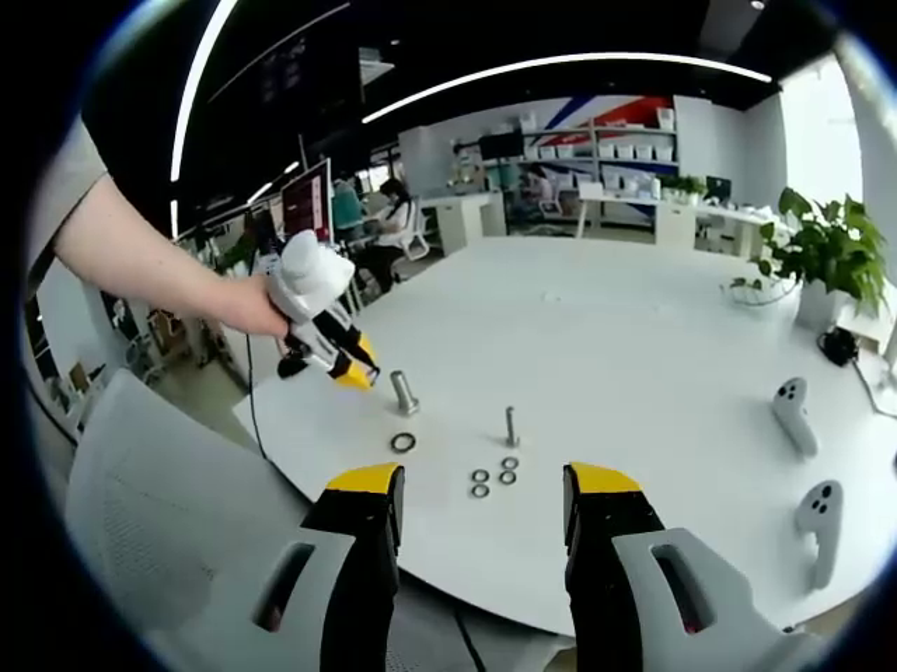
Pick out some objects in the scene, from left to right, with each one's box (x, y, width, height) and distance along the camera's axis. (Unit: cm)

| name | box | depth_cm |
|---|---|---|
| white desk | [255, 238, 642, 398] | 46.8 |
| computer monitor | [280, 158, 54, 86] | 70.4 |
| metal bolt | [390, 371, 29, 45] | 38.7 |
| white chair | [402, 199, 28, 63] | 271.2 |
| white desk | [420, 192, 87, 64] | 350.1 |
| computer monitor | [478, 132, 46, 28] | 351.8 |
| white desk | [576, 183, 195, 75] | 215.8 |

